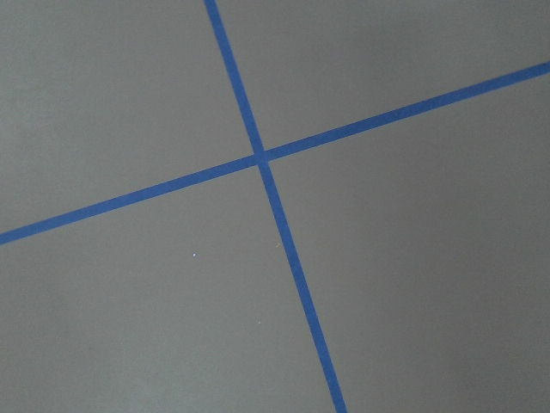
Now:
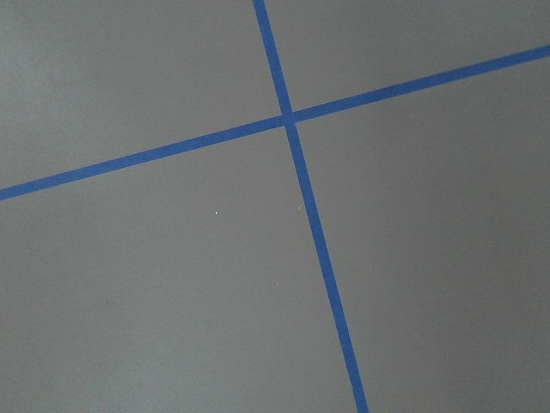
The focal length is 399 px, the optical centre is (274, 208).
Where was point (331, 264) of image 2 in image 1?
[311, 300]
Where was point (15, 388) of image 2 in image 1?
out of view
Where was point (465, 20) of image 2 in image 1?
[431, 51]
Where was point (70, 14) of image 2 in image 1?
[35, 62]
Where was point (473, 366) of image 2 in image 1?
[456, 392]
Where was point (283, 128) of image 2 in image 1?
[256, 167]
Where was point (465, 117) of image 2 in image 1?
[436, 147]
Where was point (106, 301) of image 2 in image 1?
[88, 349]
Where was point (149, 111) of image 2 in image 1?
[120, 157]
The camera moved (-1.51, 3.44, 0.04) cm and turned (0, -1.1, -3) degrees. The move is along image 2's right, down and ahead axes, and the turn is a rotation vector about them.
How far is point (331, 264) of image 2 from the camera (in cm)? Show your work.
Match in image 1: (311, 300)
Lens distortion: small
Corrected for the turn = (311, 300) rotated by (0, 1.1, 3) degrees = (314, 302)
Disparity in y = 302 - 264 = 38 px
Pixels from centre = 302 - 208 = 94 px
Depth = (focal length · move down - pixels from centre · move ahead) / disparity = (399 · 3.44 - 94 · 0.04) / 38 = (1372.56 - 3.76) / 38 = 1368.8 / 38 = 36.0 cm
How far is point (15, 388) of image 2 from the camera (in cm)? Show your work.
Match in image 1: out of view, so can't triangulate
Depth ≈ 37.6 cm
